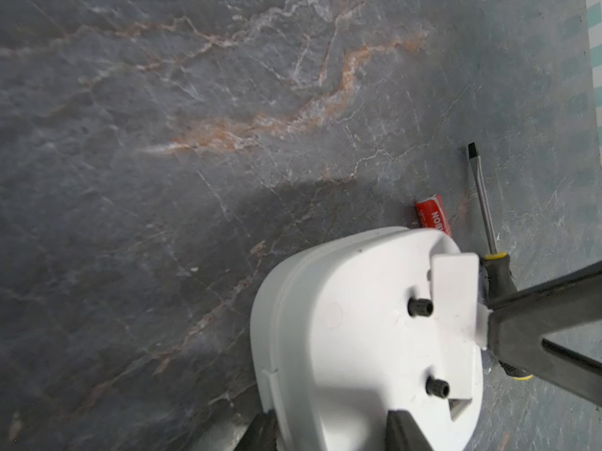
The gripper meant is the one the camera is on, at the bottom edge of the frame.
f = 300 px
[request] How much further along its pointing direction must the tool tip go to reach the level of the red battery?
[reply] 100 mm
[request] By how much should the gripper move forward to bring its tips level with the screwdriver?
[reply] 125 mm
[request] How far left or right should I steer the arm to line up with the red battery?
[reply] right by 59 mm
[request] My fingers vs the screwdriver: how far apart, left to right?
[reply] right by 116 mm
